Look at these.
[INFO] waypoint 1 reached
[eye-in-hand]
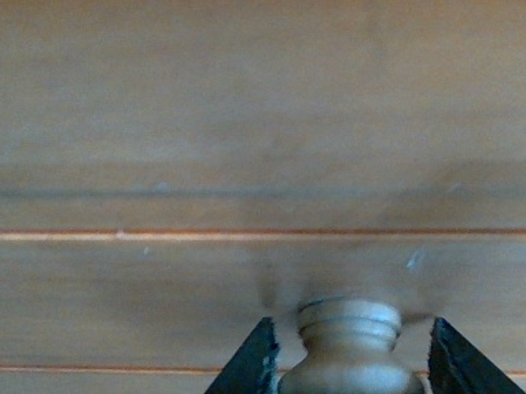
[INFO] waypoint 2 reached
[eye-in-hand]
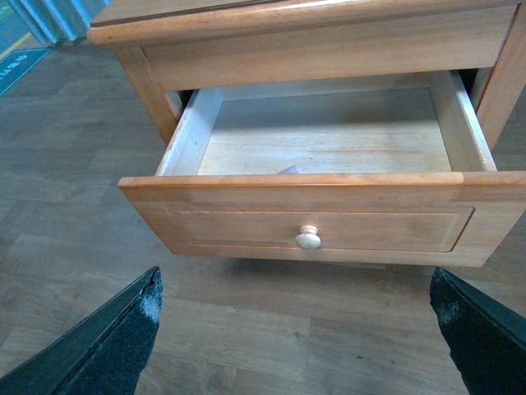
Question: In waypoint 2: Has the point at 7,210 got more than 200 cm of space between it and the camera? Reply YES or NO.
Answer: NO.

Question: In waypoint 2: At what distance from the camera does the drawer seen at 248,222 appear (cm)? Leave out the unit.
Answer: 33.9

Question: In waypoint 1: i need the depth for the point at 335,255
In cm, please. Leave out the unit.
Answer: 7.2

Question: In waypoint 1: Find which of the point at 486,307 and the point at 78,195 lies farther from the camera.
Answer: point at 486,307

